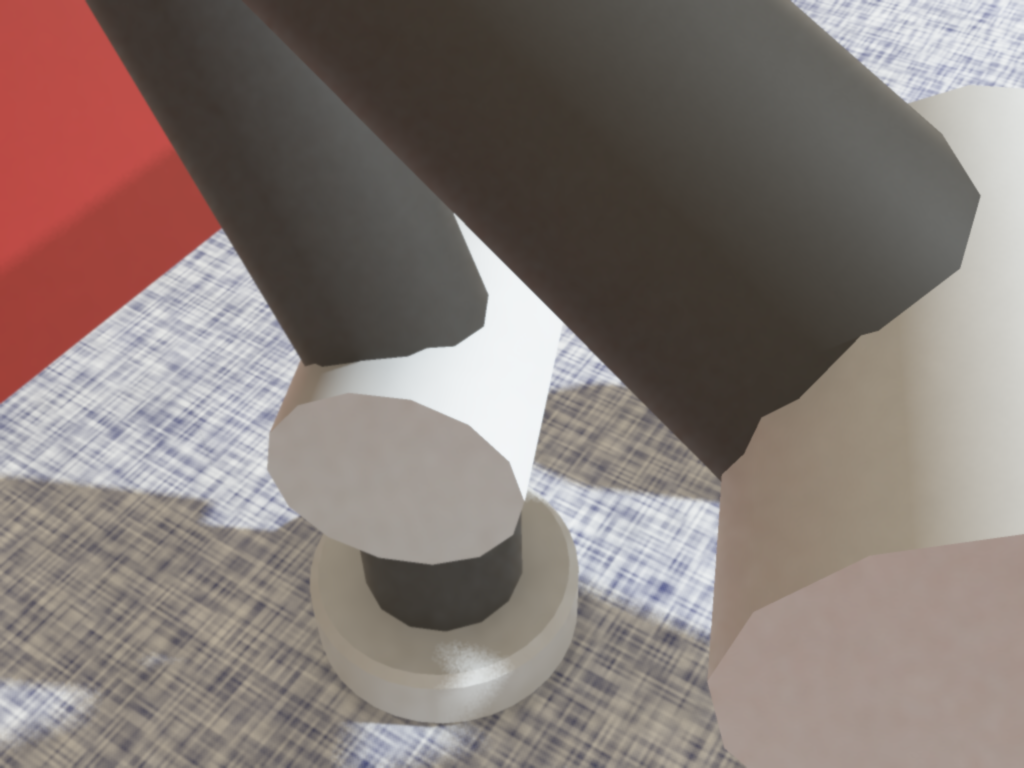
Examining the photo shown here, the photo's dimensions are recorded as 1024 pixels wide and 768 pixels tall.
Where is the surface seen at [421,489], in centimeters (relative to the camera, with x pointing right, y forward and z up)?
(-2.9, 38.6, -3.4)

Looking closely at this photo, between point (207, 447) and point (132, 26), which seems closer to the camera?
point (132, 26)

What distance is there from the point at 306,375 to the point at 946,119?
0.769ft

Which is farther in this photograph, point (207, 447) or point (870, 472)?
point (207, 447)

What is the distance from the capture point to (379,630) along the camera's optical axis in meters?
0.475

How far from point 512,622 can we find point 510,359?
0.136 meters

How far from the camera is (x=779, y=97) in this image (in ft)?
0.578

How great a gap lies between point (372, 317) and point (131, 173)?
5.055 feet

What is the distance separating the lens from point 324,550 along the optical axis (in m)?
0.503

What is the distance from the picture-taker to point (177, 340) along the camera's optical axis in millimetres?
644

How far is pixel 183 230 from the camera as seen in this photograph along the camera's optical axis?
5.501 feet

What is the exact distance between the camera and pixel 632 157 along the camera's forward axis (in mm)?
178

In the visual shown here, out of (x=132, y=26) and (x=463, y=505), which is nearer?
(x=132, y=26)

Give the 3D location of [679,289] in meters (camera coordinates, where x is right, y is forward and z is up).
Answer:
(0.025, 0.178, 0.014)

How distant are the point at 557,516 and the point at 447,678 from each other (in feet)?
0.298

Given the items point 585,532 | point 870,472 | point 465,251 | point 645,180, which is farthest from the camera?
point 585,532

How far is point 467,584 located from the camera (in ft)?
1.493

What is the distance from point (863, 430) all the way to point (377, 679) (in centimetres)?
34.4

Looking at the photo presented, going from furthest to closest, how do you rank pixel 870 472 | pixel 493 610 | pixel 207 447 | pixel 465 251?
pixel 207 447 > pixel 493 610 > pixel 465 251 > pixel 870 472

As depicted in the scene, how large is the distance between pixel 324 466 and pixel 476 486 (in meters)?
0.051

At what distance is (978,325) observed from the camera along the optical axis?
0.160 m

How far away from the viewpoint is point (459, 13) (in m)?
0.186

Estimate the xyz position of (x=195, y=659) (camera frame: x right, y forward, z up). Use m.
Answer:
(-0.136, 0.507, -0.118)
